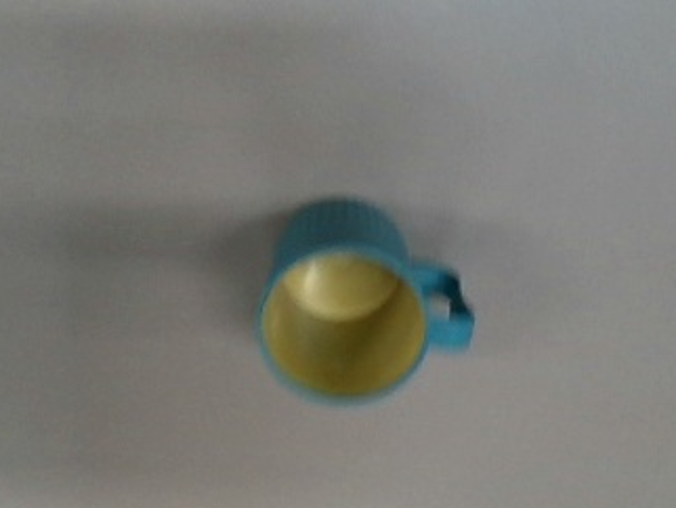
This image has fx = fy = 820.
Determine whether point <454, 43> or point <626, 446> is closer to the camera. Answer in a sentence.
Measured from the camera, the closer of point <454, 43> and point <626, 446> is point <454, 43>.

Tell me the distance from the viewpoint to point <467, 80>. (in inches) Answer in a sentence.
Along the camera's viewing axis, point <467, 80> is 17.2 inches out.

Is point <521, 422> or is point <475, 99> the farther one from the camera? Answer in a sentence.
Ranking point <521, 422> and point <475, 99> by depth, the farther comes out as point <521, 422>.

